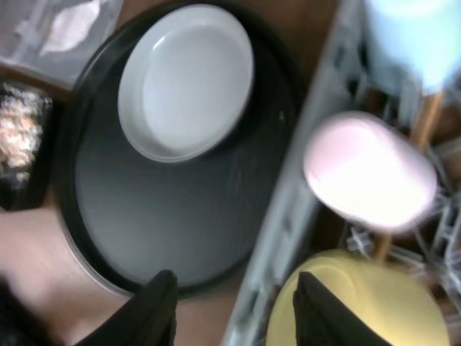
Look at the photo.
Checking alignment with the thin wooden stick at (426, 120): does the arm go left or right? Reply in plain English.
My answer: right.
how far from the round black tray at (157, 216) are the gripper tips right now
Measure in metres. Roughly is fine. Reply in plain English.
Distance is 0.29 meters.
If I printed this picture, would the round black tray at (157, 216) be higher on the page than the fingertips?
Yes.
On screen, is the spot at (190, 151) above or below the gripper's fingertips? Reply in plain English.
In the photo, the spot at (190, 151) is above the gripper's fingertips.
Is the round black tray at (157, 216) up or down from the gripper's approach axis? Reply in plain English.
You'd move down.
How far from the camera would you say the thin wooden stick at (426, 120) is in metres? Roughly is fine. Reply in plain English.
Estimated at 0.24 meters.
